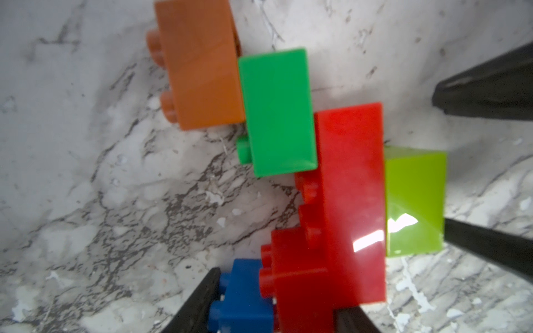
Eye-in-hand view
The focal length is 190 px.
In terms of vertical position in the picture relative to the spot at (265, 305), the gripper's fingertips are further up.
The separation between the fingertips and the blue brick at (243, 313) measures 0.032 meters.
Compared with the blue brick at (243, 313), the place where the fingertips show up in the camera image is higher.
